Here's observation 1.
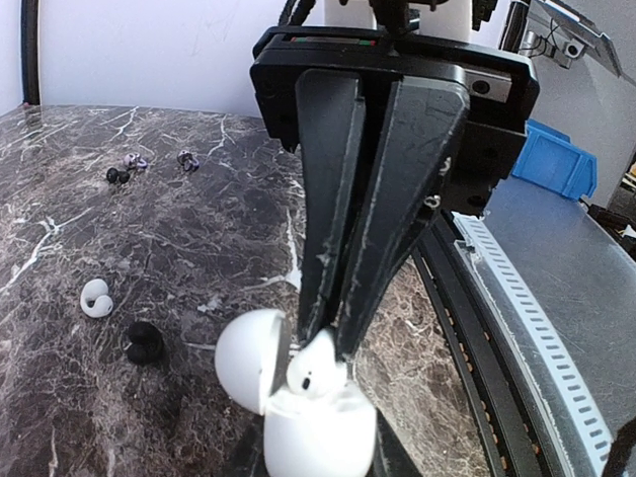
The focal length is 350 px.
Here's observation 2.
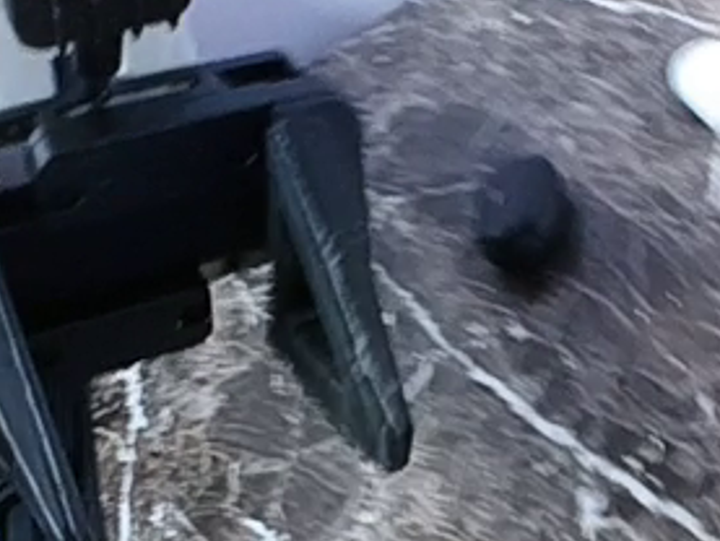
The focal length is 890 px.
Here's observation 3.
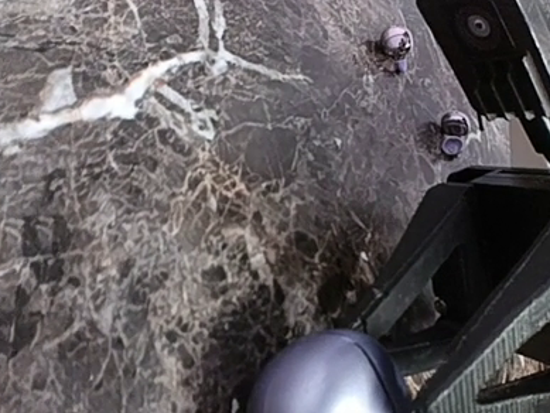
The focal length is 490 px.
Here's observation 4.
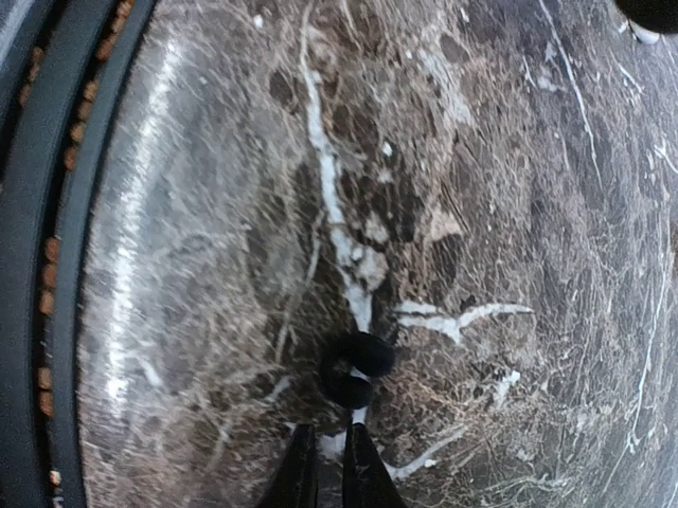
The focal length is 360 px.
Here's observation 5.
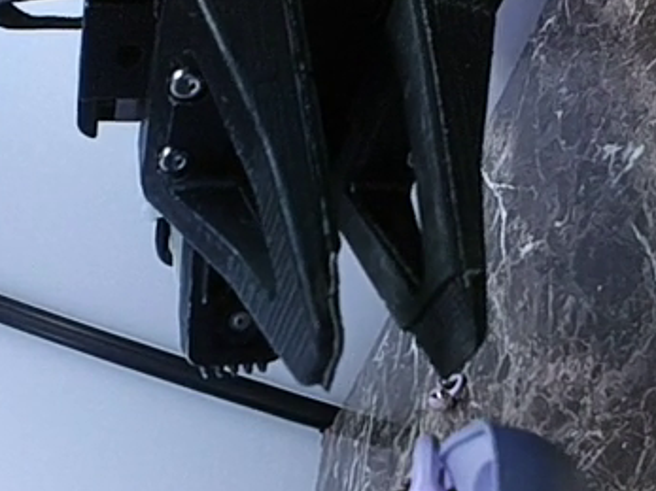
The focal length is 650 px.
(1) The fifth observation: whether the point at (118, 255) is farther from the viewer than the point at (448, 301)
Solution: Yes
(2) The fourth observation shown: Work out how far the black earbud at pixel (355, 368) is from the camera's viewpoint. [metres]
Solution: 0.118 metres
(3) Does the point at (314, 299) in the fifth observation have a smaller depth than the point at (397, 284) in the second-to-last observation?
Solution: Yes
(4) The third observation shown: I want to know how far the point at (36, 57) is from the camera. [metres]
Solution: 0.099 metres
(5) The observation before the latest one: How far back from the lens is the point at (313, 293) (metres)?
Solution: 0.120 metres
